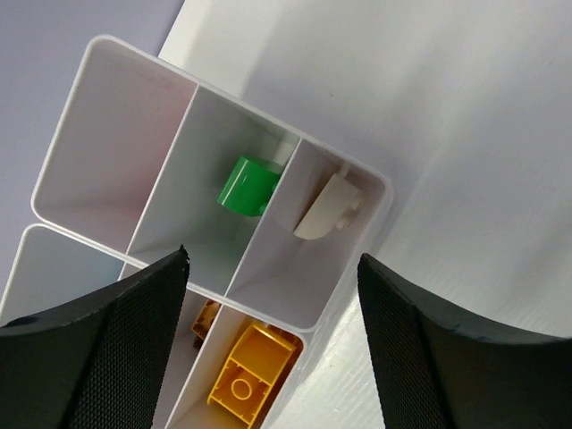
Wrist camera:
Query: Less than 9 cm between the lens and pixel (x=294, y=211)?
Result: no
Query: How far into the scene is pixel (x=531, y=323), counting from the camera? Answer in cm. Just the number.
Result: 21.4
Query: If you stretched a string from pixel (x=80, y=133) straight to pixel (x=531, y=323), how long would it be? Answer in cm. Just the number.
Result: 28.1
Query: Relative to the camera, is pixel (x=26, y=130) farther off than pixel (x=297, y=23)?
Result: yes
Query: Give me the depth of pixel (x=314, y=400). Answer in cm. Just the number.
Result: 26.7
